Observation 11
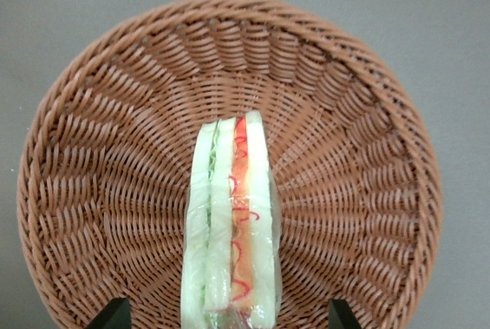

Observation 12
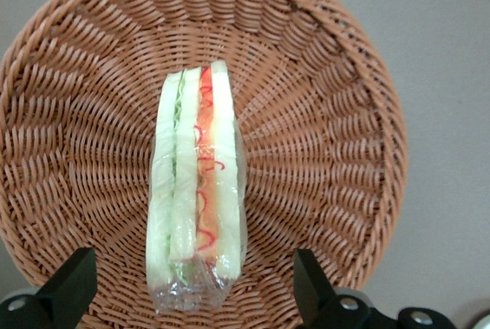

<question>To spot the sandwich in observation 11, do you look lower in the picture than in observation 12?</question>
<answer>yes</answer>
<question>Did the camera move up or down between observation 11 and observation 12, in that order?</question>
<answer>down</answer>
